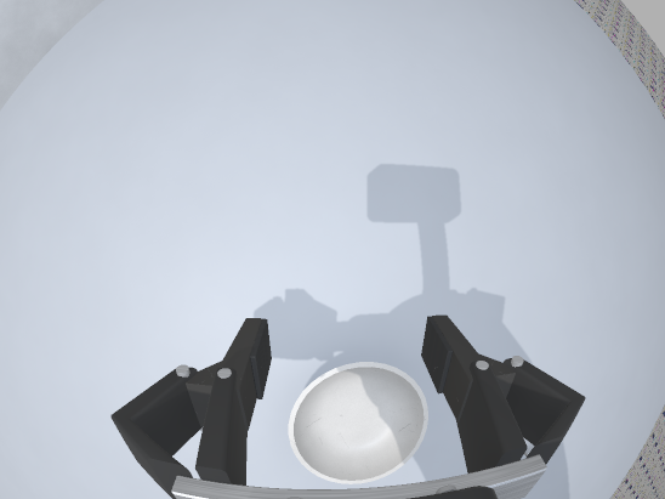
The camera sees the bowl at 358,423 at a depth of 178 mm.
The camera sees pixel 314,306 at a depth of 186 mm.
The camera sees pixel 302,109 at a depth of 196 mm.
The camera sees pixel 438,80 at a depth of 212 mm.
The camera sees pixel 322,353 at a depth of 184 mm.
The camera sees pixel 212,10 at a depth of 197 mm.
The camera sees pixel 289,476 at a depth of 173 mm.
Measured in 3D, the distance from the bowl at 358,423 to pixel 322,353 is 53 mm.
